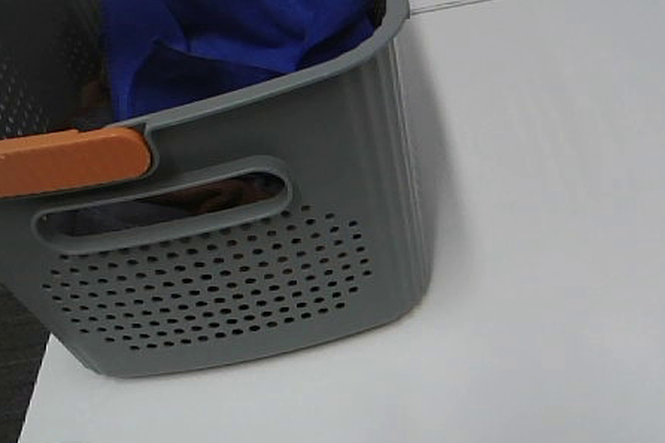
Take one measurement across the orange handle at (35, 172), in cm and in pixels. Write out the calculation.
Real size ≈ 2.5 cm
Edges: (31, 136), (38, 194)
Size in pixels = sqrt((38 - 31)^2 + (194 - 136)^2) = 58 px
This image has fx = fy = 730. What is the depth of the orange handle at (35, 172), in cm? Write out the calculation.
Depth = focal length * real size / size in pixels = 730 * 2.5 / 58 = 31.5 cm
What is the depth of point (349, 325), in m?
0.449
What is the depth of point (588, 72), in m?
0.597
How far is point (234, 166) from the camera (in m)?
0.329
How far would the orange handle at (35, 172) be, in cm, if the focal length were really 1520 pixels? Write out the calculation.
Depth = focal length * real size / size in pixels = 1520 * 2.5 / 58 = 65.5 cm
